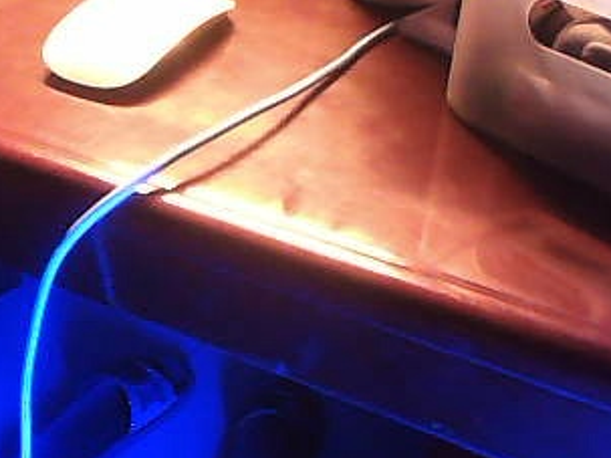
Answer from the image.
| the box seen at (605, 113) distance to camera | 34.5 centimetres |
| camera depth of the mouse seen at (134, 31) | 43.0 centimetres |
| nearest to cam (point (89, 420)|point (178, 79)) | Point (178, 79) |
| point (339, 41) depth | 46.4 centimetres |
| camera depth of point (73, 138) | 37.2 centimetres |
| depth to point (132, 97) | 40.3 centimetres |
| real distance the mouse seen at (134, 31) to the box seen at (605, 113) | 21.6 centimetres |
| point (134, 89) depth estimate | 40.8 centimetres |
